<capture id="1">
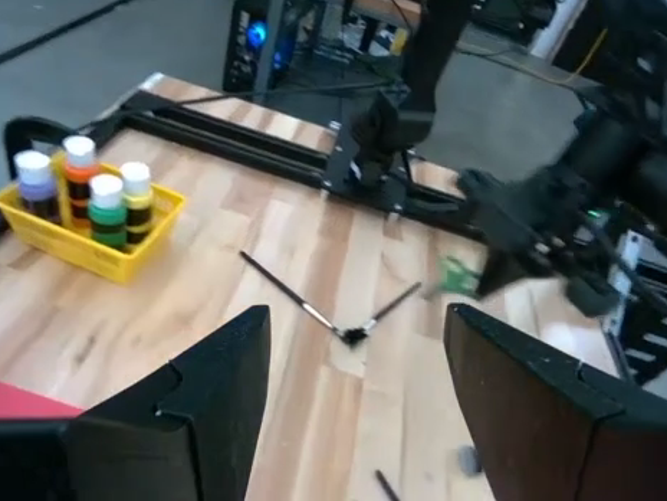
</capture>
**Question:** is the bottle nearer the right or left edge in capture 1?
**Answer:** Left.

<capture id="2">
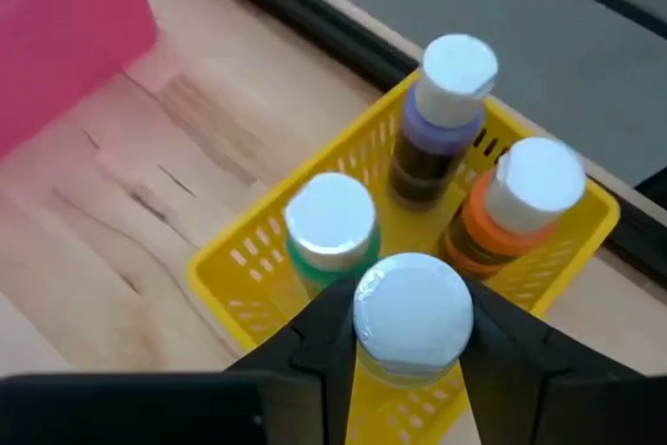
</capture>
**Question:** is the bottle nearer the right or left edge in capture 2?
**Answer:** Right.

